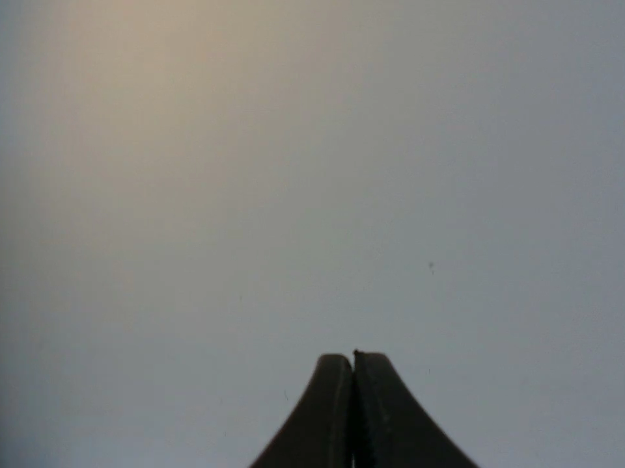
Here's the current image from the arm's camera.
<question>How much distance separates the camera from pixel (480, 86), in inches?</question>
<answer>10.5 in</answer>
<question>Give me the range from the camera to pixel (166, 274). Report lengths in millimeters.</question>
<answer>301 mm</answer>
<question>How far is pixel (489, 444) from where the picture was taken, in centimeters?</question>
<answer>26.9 cm</answer>
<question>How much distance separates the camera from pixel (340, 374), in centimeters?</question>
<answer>10.3 cm</answer>
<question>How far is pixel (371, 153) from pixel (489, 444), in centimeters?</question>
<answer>14.6 cm</answer>
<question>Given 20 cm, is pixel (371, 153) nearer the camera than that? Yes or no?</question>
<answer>no</answer>
